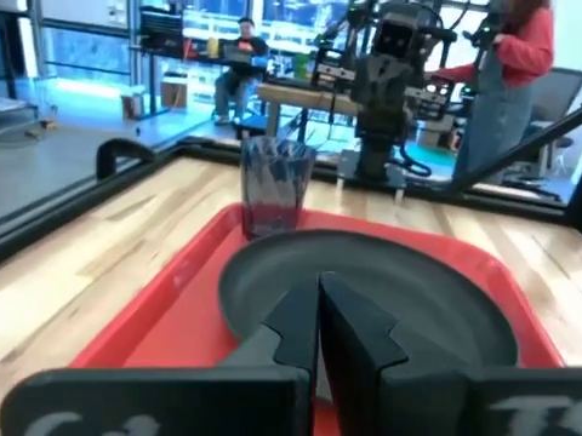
From the look of it, the spot at pixel (234,35) is 3.97 meters from the camera.
From the look of it, the cup at pixel (274,183) is 0.44 meters from the camera.
From the look of it, the spot at pixel (160,131) is 3.93 meters from the camera.
From the look of it, the spot at pixel (93,61) is 4.57 meters from the camera.
From the look of it, the spot at pixel (414,189) is 0.73 meters from the camera.
From the look of it, the spot at pixel (346,154) is 0.81 meters from the camera.
The distance between the lens and the spot at pixel (53,303) is 0.35 meters.
Between the spot at pixel (414,189) and the cup at pixel (274,183), the distance is 0.38 meters.
